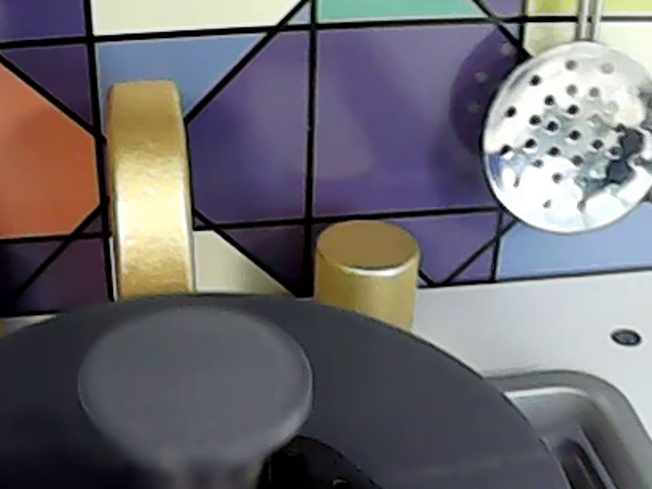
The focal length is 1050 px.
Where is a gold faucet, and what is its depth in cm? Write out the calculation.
Location: (149, 185)
Edges: (109, 190), (189, 186)
Apparent size = sqrt((189 - 109)^2 + (190 - 186)^2) = 80 px
True size: about 1.6 cm
Depth = focal length * true size / apparent size = 1050 * 1.6 / 80 = 21.0 cm
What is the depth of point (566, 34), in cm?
27.5
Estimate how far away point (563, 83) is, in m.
0.27
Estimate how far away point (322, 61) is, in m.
0.27
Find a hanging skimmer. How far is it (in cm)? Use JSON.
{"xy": [568, 137], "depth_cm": 27.3}
